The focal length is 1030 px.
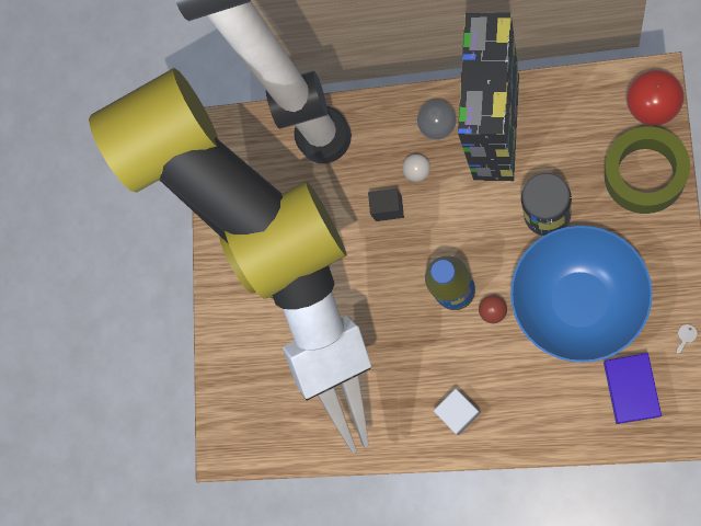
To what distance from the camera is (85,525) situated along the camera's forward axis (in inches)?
87.23

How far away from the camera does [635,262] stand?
1382 mm

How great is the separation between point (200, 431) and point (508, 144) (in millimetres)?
607

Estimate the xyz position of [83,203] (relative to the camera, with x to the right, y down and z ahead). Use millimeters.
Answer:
(-610, -137, 2360)

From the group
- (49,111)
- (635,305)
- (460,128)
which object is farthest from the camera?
(49,111)

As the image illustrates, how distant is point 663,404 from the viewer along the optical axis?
1.385 m

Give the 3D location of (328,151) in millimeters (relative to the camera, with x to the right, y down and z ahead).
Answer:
(-33, -163, 1513)

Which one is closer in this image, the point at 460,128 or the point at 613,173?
the point at 460,128

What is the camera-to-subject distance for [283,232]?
43.98 inches

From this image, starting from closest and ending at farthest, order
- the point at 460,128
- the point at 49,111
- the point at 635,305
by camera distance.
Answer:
the point at 460,128 → the point at 635,305 → the point at 49,111

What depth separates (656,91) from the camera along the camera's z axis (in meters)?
1.395

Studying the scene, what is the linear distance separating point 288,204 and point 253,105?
50.2 cm

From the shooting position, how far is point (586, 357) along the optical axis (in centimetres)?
137.0

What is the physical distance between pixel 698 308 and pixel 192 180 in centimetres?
72.2

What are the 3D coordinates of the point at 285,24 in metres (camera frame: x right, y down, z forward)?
(-0.125, -0.458, 1.983)

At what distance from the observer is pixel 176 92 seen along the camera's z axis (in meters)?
1.071

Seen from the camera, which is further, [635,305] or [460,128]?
[635,305]

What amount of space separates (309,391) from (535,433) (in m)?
0.360

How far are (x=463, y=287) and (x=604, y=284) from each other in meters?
0.211

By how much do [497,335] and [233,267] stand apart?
380 millimetres

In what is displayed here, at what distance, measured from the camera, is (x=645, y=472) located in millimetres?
2005

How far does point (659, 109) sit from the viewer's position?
4.585ft

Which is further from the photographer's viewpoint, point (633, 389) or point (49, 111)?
point (49, 111)
